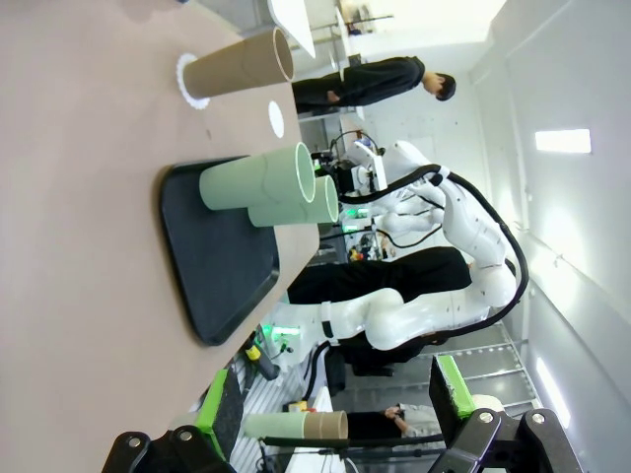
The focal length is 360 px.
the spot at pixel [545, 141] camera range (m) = 2.80
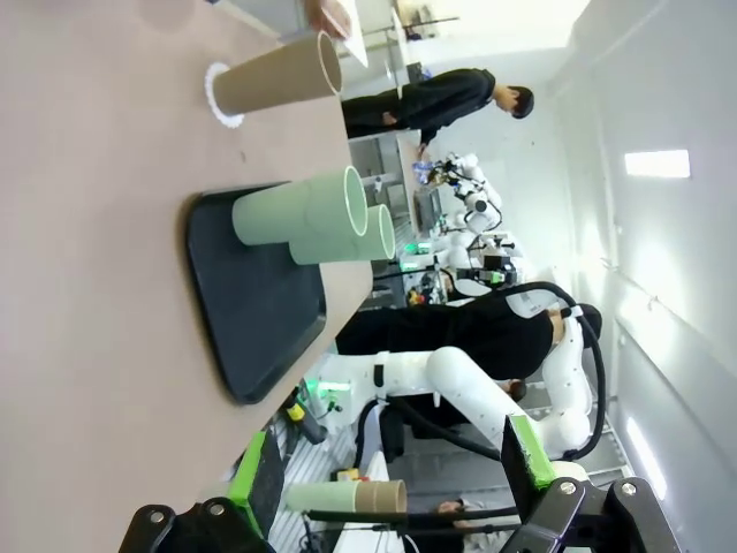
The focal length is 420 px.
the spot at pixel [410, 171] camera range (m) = 2.37
